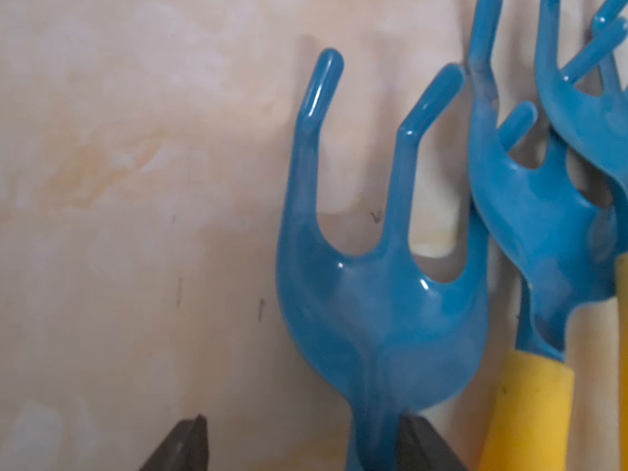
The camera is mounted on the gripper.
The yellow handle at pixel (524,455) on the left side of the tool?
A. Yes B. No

B. No

